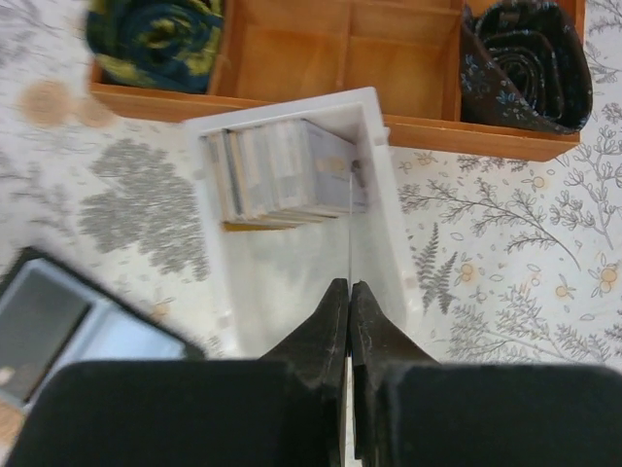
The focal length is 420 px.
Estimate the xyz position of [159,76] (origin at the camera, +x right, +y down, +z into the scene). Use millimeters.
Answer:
(-97, -102, 283)

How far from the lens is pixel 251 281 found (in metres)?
0.323

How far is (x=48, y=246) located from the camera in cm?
33.9

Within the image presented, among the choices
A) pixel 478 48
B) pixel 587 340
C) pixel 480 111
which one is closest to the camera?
pixel 478 48

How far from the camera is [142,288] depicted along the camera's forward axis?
0.332 m

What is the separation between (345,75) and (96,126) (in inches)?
7.89

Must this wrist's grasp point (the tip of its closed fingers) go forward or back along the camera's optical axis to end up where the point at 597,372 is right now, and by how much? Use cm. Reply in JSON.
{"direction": "back", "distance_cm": 11.7}

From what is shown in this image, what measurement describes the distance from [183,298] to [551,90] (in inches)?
12.20

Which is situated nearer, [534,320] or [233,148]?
[233,148]

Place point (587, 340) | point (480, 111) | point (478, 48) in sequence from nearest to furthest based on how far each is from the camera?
1. point (478, 48)
2. point (480, 111)
3. point (587, 340)

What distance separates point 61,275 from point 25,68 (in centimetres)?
16.9

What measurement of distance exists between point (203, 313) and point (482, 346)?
0.216 metres

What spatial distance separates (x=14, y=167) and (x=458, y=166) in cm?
34.8

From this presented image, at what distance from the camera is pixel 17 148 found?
0.349 m

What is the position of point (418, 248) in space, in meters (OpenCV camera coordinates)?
(0.085, 0.012, 0.324)

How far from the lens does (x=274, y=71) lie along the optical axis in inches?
13.44

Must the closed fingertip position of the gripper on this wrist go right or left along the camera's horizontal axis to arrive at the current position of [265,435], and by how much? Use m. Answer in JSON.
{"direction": "left", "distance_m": 0.018}

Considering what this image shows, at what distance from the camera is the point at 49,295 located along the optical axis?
328 millimetres

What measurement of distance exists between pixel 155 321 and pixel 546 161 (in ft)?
1.089

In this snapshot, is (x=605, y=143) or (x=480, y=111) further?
(x=605, y=143)

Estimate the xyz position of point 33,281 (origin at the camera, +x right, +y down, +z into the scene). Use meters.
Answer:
(-0.204, 0.036, 0.329)

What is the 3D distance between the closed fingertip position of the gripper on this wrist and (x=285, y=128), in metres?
0.139

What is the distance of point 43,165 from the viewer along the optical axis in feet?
1.136

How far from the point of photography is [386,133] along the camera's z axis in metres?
0.259

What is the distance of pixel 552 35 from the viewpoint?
27.2 cm

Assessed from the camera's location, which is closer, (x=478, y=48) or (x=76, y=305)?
(x=478, y=48)

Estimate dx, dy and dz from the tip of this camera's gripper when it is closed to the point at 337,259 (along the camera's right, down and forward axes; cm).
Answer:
(0.7, 0.0, 17.7)
